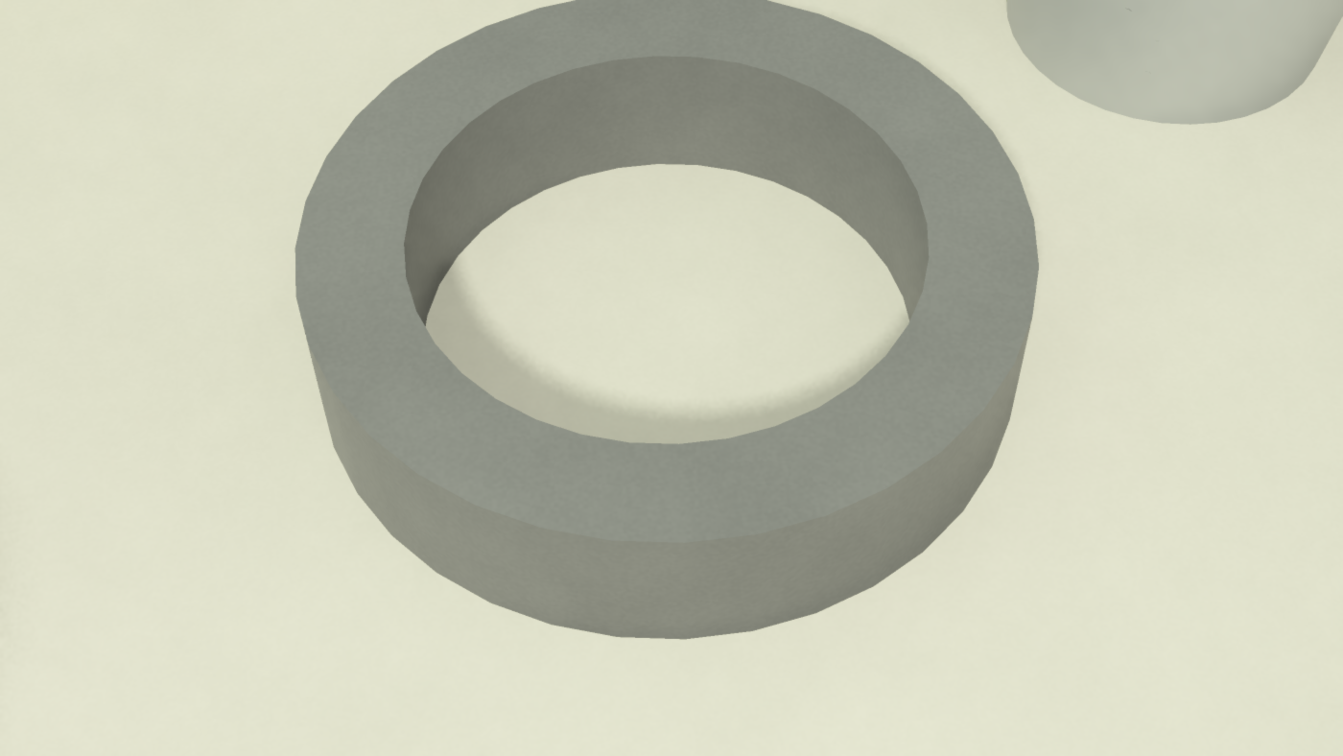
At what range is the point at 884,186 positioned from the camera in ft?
0.96

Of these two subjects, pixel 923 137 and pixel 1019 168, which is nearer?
pixel 923 137

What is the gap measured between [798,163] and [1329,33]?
93 mm

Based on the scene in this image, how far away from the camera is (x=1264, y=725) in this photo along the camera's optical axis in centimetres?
25.2

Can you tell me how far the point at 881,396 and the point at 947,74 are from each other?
0.312 ft

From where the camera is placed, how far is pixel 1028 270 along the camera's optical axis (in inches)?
10.65

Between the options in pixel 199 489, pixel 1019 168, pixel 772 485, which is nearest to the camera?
pixel 772 485

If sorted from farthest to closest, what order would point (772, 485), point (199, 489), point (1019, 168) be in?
point (1019, 168)
point (199, 489)
point (772, 485)

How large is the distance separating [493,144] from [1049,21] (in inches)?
3.81

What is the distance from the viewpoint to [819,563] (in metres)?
0.25

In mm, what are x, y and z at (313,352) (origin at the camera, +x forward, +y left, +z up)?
(262, 49, 4)

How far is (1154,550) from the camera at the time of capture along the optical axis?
0.884 ft

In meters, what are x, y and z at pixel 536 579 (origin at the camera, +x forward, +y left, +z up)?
(0.255, 0.018, -0.027)

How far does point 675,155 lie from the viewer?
1.037ft

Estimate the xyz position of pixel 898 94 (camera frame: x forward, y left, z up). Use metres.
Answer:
(0.293, -0.035, 0.044)

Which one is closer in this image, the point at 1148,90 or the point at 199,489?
the point at 199,489

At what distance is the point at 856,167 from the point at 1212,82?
0.06m

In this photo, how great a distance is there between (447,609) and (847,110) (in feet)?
0.32

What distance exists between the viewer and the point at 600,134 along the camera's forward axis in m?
0.31

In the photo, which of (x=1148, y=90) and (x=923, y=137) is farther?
(x=1148, y=90)

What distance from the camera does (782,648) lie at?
26.0 centimetres

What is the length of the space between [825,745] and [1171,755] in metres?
0.04

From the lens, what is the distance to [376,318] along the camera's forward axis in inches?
10.47
